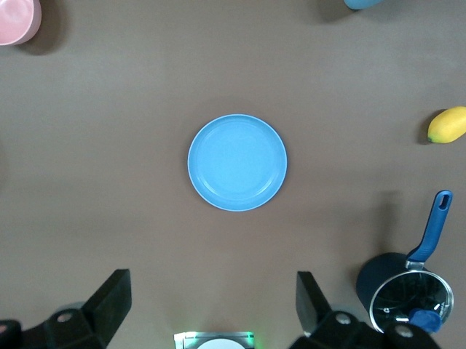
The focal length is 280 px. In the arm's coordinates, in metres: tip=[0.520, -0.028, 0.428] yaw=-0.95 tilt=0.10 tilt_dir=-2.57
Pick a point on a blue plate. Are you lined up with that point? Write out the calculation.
Blue plate: pixel (237, 156)
Going straight down, the gripper lands at: (228, 161)
Offset right in the picture: about 0.018 m
Offset up in the picture: about 0.008 m
Picture right, in the arm's axes = (cos(yaw), sin(yaw)) = (cos(-0.95), sin(-0.95)) = (0.582, -0.813)
Picture up, in the arm's axes = (-sin(yaw), cos(yaw)) = (0.813, 0.582)
Move = offset right * picture right + offset up * picture up = 0.018 * (0.582, -0.813) + 0.008 * (0.813, 0.582) = (0.017, -0.010) m
New position = tip + move = (0.520, -0.028) + (0.017, -0.010) = (0.537, -0.038) m
Length of the move = sqrt(0.017^2 + (-0.010)^2) = 0.01972 m
Lined up (within 0.02 m)? 0.01972 < 0.02, so yes
